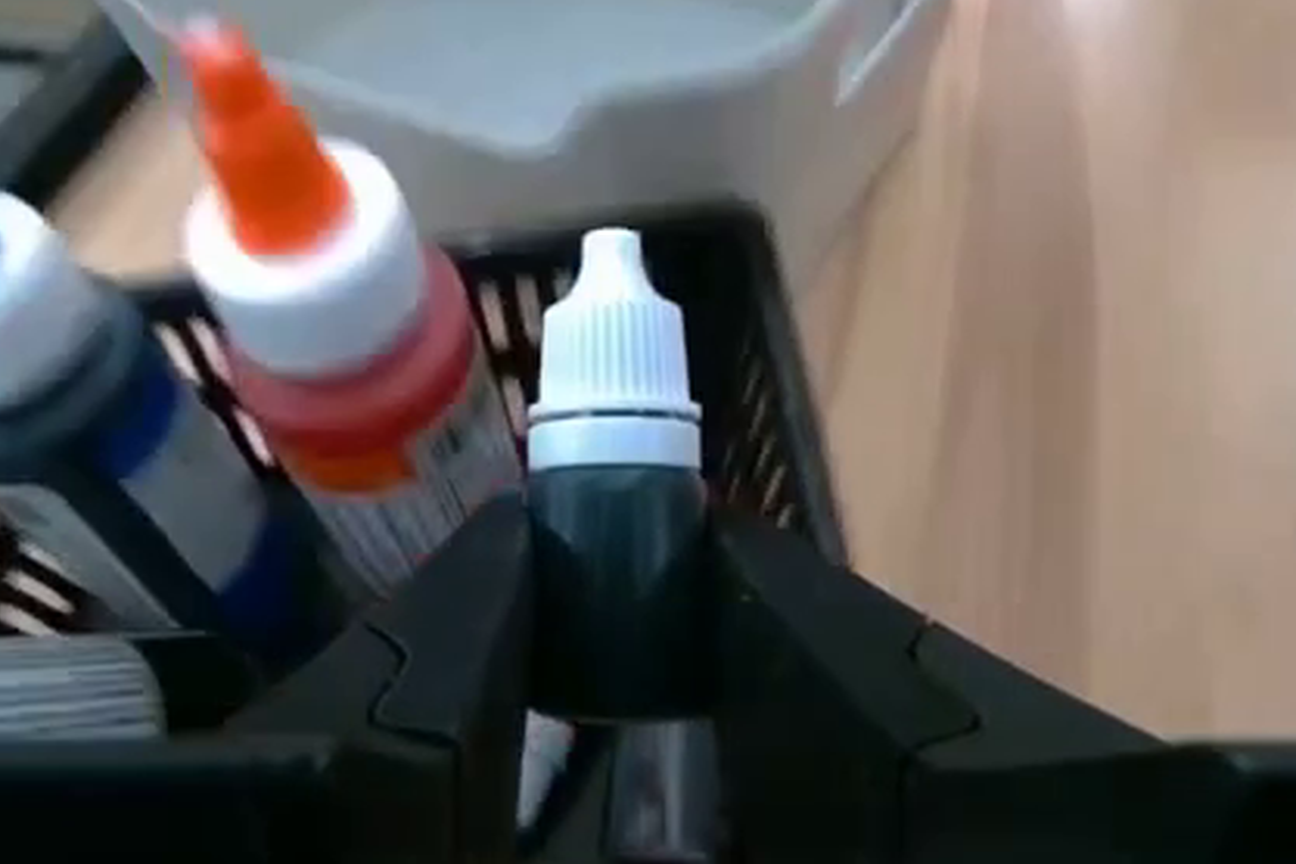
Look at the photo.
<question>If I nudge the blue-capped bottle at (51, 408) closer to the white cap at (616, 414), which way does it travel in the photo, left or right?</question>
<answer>right</answer>
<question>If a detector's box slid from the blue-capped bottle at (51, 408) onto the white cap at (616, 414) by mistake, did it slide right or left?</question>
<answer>right</answer>
